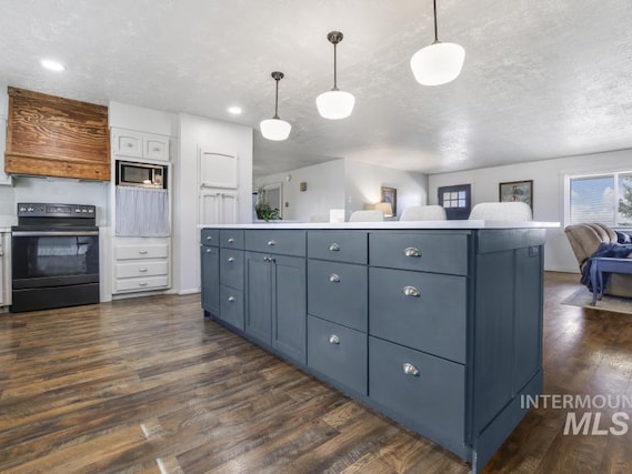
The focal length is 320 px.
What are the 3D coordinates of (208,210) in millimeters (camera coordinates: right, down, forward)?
(-1511, -375, 4580)

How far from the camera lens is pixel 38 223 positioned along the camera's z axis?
3.75 metres

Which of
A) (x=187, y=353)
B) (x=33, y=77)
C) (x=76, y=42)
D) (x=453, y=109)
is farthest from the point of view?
(x=453, y=109)

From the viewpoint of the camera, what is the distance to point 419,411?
1.26 metres

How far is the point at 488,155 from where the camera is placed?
6530 millimetres

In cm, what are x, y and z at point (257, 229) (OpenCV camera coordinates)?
(-41, -5, 227)

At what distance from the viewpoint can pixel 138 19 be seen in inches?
94.6

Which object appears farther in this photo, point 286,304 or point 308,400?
point 286,304

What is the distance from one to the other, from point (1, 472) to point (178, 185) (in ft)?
11.9

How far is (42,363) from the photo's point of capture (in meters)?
2.13

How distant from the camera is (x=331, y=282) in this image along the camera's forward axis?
164 centimetres

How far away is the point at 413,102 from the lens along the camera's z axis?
154 inches

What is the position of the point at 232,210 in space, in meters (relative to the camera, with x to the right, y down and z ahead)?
(-1.23, -0.39, 4.81)

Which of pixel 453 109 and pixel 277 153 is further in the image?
pixel 277 153

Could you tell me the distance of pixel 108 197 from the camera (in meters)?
4.29

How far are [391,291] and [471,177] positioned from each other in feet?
25.5

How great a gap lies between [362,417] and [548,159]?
24.6 ft

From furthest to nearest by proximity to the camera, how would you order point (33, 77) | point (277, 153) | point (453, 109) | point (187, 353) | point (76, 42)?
point (277, 153) → point (453, 109) → point (33, 77) → point (76, 42) → point (187, 353)

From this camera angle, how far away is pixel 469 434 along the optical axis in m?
1.12

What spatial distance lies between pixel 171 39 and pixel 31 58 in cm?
143

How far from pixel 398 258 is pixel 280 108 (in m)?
3.47

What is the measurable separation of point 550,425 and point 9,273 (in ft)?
15.5

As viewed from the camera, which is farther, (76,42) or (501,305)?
(76,42)
